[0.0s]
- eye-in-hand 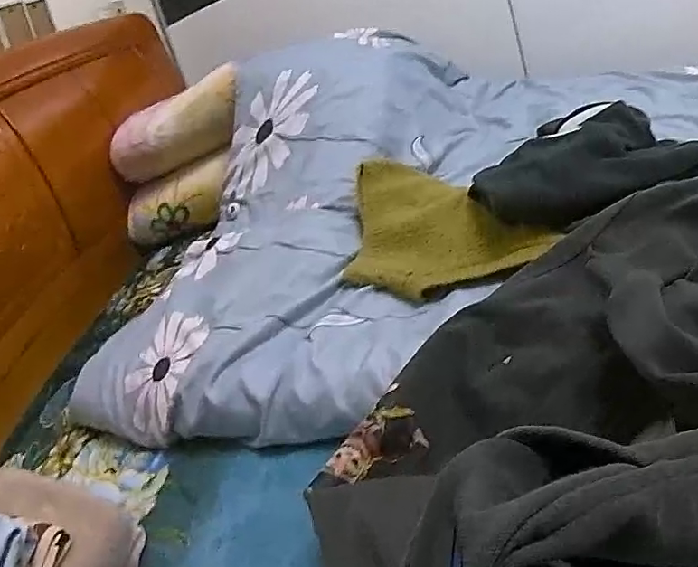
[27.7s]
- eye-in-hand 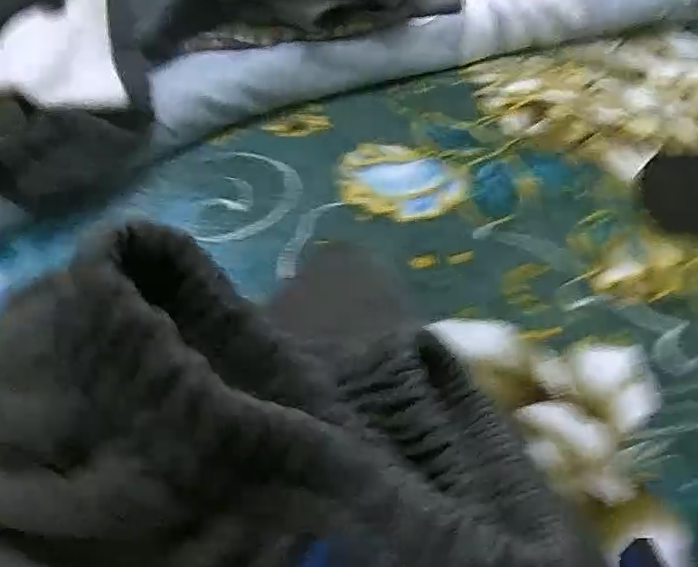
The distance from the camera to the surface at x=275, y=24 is 400 millimetres.
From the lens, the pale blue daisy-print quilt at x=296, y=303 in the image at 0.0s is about 622 millimetres away.
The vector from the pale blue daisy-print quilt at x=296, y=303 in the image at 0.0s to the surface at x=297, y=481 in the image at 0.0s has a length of 209 millimetres.
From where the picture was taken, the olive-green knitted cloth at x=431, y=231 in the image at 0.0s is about 648 millimetres away.
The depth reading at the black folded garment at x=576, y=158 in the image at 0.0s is 536 millimetres.
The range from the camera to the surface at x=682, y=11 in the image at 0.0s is 1319 millimetres.
